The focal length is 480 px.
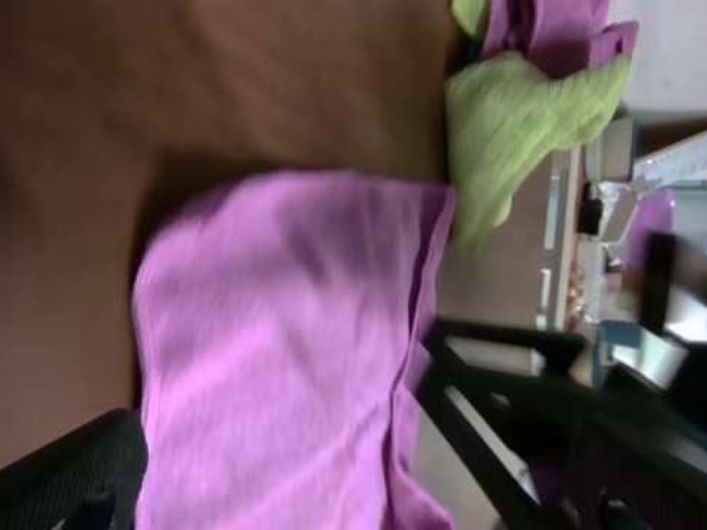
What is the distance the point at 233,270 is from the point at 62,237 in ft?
0.24

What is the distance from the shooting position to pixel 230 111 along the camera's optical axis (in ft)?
0.65

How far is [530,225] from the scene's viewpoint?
776mm

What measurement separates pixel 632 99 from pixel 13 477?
4.748 feet

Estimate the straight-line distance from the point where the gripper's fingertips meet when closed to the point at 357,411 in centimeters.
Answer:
21.9

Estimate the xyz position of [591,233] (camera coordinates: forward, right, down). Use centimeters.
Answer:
(128.3, 63.9, -8.5)

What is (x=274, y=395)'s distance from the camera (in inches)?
9.48

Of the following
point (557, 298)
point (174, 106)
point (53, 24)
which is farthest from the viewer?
point (557, 298)

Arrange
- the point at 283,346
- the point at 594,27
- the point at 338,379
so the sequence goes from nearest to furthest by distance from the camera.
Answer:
the point at 283,346
the point at 338,379
the point at 594,27

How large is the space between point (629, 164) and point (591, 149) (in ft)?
0.33

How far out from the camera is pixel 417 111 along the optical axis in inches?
13.87

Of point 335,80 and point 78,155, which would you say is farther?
point 335,80

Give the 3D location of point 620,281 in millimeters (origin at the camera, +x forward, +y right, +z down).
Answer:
(1695, 952, 61)

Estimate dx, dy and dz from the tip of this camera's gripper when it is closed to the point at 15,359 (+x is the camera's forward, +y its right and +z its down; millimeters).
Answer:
(41, -96, -7)

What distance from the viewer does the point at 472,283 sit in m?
0.52

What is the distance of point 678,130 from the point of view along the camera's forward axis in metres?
1.35

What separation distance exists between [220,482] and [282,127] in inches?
6.45

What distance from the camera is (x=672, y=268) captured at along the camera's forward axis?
7.44 inches

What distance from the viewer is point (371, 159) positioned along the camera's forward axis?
30.1 cm

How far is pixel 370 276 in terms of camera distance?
307 mm

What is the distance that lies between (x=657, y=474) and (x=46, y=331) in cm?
15.6

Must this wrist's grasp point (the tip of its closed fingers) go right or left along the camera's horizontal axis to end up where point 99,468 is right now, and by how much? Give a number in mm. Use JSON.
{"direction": "left", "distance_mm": 42}

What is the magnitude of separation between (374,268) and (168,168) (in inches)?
6.42

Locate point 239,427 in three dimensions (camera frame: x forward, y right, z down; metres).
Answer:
(0.219, -0.053, 0.075)

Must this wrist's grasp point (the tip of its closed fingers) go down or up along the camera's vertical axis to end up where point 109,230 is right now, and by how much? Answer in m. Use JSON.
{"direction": "up", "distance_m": 0.045}

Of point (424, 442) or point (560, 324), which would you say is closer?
point (424, 442)
